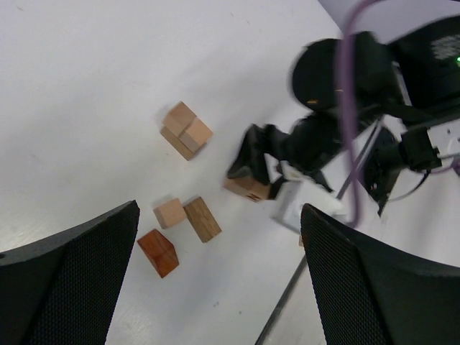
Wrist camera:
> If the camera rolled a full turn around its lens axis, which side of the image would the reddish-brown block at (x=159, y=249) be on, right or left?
Left.
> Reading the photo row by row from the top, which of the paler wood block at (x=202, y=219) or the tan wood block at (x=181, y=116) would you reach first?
The tan wood block.
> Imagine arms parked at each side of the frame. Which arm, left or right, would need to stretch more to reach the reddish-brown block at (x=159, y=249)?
Right.
